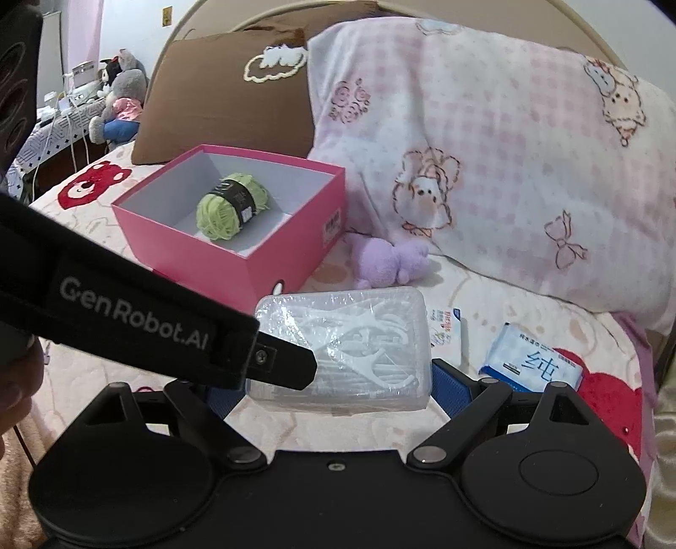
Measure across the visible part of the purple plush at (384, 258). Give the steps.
True size ~ 9.7 cm
Opposite edges: (351, 261), (427, 255)
Apparent size = sqrt((427 - 351)**2 + (261 - 255)**2) = 76 px
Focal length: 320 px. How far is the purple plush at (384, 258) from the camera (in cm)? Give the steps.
Depth = focal length * true size / apparent size = 320 * 9.7 / 76 = 40.8 cm
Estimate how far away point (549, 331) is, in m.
0.34
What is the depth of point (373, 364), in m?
0.13
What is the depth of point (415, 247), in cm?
39.5
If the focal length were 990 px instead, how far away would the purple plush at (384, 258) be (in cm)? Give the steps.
Depth = focal length * true size / apparent size = 990 * 9.7 / 76 = 126.4 cm
